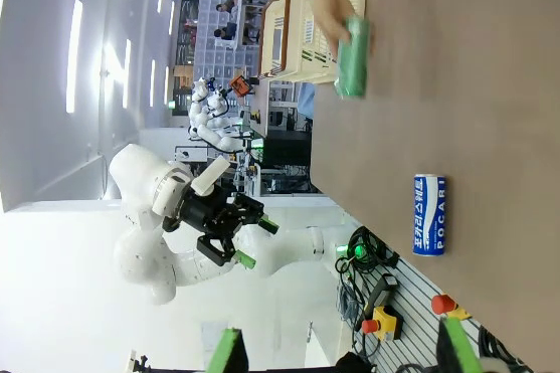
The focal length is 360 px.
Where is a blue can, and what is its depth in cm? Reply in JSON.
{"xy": [429, 215], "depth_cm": 56.6}
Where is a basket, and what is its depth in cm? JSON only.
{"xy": [299, 37], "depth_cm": 78.8}
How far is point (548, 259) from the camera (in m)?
0.379
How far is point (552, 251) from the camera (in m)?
0.374
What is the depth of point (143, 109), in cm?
536.5
